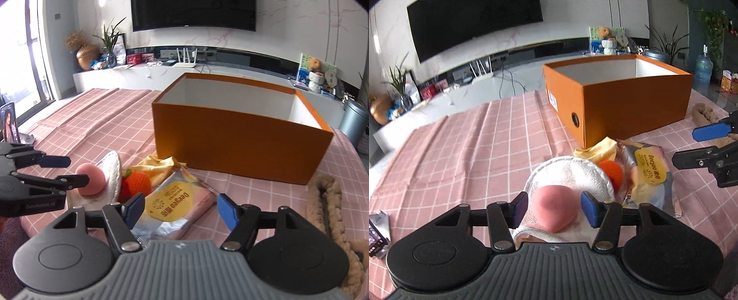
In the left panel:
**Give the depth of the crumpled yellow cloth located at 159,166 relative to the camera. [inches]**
Roughly 10.9 inches.

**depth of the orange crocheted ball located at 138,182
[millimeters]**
About 239 millimeters from the camera.

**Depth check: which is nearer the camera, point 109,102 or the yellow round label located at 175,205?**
I'd say the yellow round label located at 175,205.

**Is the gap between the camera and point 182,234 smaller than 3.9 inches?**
no

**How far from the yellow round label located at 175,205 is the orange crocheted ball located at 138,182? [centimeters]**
Close to 6.3 centimeters.

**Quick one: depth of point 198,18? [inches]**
Around 45.1 inches.

